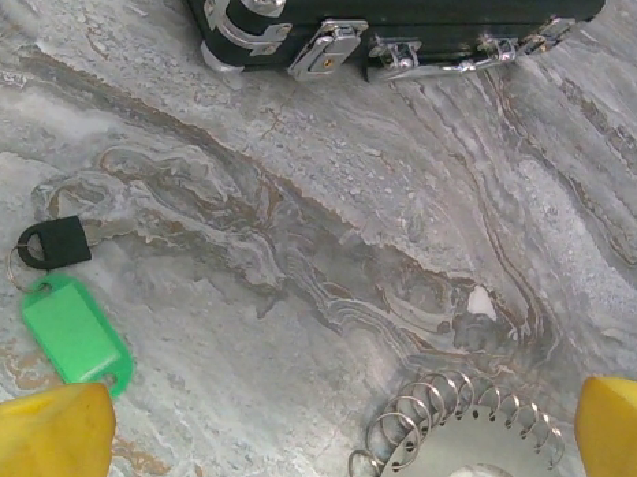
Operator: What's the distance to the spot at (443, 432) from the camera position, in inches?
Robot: Looks like 10.2 inches.
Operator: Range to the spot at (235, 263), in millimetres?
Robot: Estimated at 232 millimetres.
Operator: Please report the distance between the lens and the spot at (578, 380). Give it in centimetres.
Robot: It's about 32.0 centimetres away.
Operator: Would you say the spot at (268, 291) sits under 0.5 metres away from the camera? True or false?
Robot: True.
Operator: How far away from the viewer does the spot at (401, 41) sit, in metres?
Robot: The camera is 0.275 metres from the spot at (401, 41).
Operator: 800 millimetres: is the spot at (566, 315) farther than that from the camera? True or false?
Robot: False.
